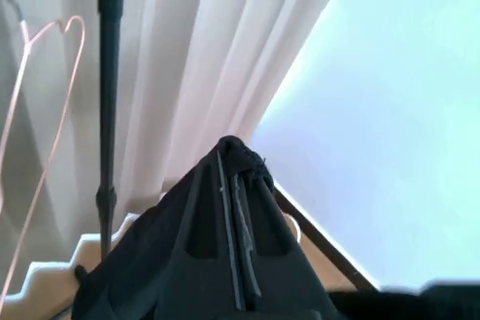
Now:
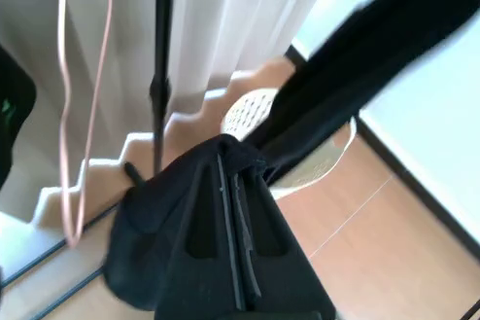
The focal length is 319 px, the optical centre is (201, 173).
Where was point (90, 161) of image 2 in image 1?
[38, 265]
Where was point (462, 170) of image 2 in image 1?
[401, 268]
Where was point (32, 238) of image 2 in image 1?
out of view
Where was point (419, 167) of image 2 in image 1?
[365, 266]
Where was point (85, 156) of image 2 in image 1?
[33, 258]
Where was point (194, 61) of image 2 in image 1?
[149, 168]
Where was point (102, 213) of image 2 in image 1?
out of view
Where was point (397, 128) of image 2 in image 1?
[340, 229]
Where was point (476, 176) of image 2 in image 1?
[414, 273]
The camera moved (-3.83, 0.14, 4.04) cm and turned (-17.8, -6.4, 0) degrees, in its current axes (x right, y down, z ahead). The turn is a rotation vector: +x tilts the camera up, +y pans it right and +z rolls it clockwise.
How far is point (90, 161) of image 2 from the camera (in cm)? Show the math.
Same point in image 1: (38, 265)
Lens distortion: small
Without the rotation = (38, 265) rotated by (17.8, 6.4, 0) degrees = (86, 162)
Parallax in x = 86 - 90 = -4 px, too small to triangulate
Depth ≈ 129.9 cm
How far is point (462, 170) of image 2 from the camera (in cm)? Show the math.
Same point in image 1: (401, 268)
Lens distortion: small
Without the rotation = (401, 268) rotated by (17.8, 6.4, 0) degrees = (444, 169)
Parallax in x = 444 - 462 = -18 px
Pixels from centre = 444 - 201 = 243 px
Depth = (focal length * move right - pixels from centre * move ahead) / parallax = (319 * (-3.83) - 243 * 4.04) / (-18) = (-1221.77 - 981.72) / (-18) = -2203.49 / (-18) = 122.4 cm
